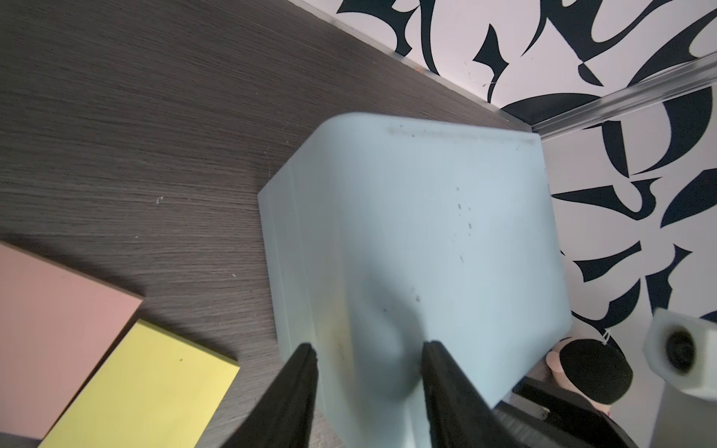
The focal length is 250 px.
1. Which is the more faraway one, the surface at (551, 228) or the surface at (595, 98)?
I think the surface at (595, 98).
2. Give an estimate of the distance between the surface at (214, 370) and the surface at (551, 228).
approx 26.1 cm
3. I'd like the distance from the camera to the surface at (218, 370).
It's about 18.9 cm away.
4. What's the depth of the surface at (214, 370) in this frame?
18.8 cm, roughly.
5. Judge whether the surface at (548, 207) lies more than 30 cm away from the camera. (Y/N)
N
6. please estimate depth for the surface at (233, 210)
It's roughly 21.8 cm from the lens.
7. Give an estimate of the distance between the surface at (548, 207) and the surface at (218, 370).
Best guess: 26.3 cm.
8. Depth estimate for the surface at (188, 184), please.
About 20.2 cm from the camera.
